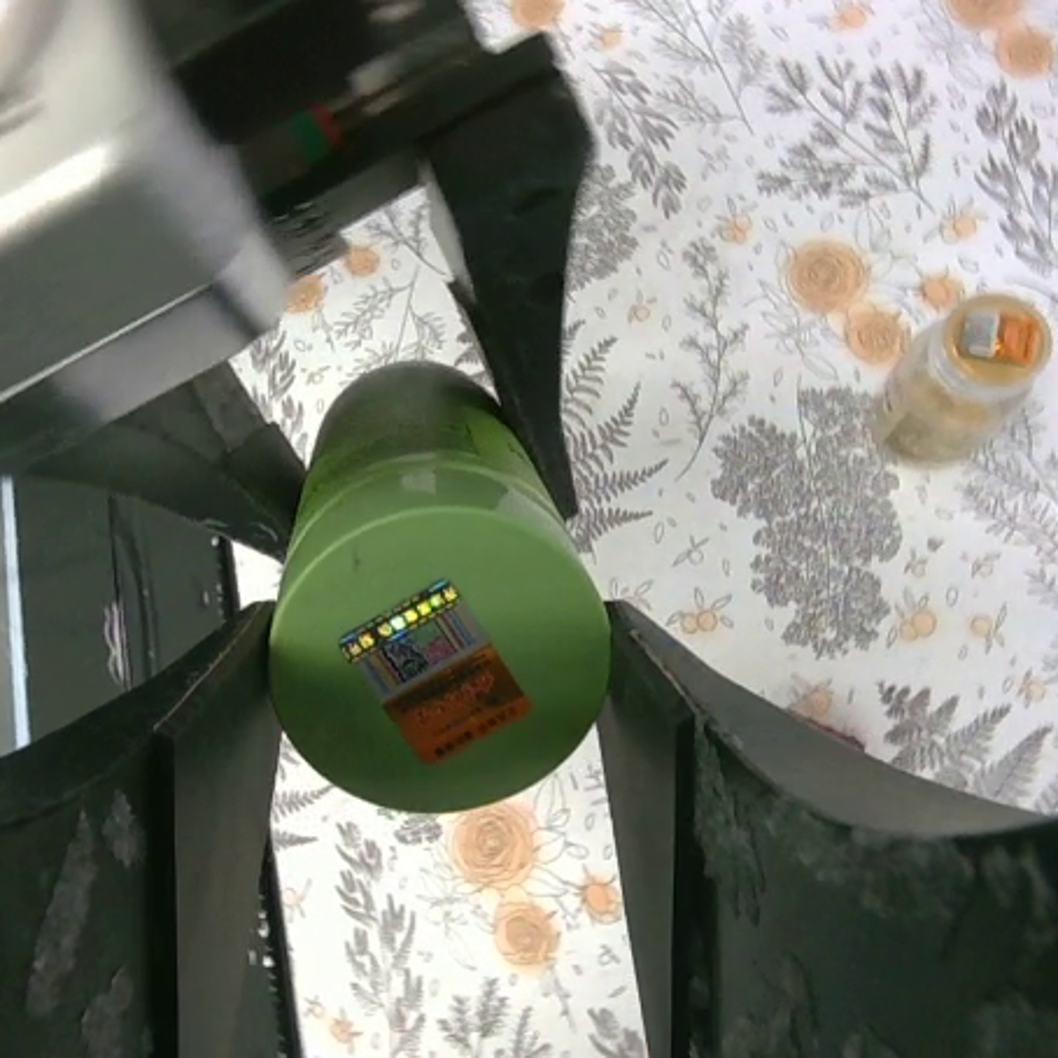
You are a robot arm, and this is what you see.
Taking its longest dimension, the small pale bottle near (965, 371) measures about 4 in.
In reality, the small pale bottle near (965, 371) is 2 in wide.
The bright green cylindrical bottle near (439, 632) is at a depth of 5 in.
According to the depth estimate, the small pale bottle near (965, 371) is 14 in from the camera.
